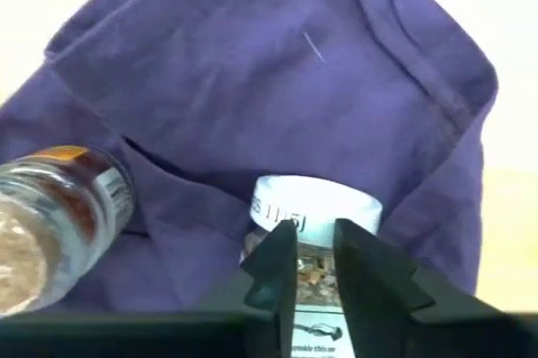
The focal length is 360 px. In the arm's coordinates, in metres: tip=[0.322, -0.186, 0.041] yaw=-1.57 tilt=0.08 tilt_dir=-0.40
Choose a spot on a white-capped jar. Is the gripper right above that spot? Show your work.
White-capped jar: pixel (315, 210)
Spot straight below the gripper: (315, 235)
Error right in the image ≈ 0.000 m
Error up in the image ≈ 0.009 m
Image right, in the arm's axes = (cos(yaw), sin(yaw)) = (cos(-1.57), sin(-1.57)) = (0.001, -1.000)
Image up, in the arm's axes = (-sin(yaw), cos(yaw)) = (1.000, 0.001)
Move = error right * image right + error up * image up = 0.000 * (0.001, -1.000) + 0.009 * (1.000, 0.001) = (0.009, 0.000) m
Goal = tip + move = (0.322, -0.186) + (0.009, 0.000) = (0.331, -0.186) m
Distance to move = sqrt(0.009^2 + 0.000^2) = 0.009 m
Lined up (within 0.02 m)? 0.009 < 0.02, so yes
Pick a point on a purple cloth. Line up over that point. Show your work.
Purple cloth: pixel (258, 73)
Spot straight below the gripper: (315, 235)
Error right in the image ≈ -0.017 m
Error up in the image ≈ 0.047 m
Image right, in the arm's axes = (cos(yaw), sin(yaw)) = (cos(-1.57), sin(-1.57)) = (0.001, -1.000)
Image up, in the arm's axes = (-sin(yaw), cos(yaw)) = (1.000, 0.001)
Move = error right * image right + error up * image up = -0.017 * (0.001, -1.000) + 0.047 * (1.000, 0.001) = (0.047, 0.017) m
Goal = tip + move = (0.322, -0.186) + (0.047, 0.017) = (0.369, -0.169) m
Distance to move = sqrt(0.047^2 + 0.017^2) = 0.050 m
Lined up to begin with (within 0.02 m)? 0.050 >= 0.02, so no
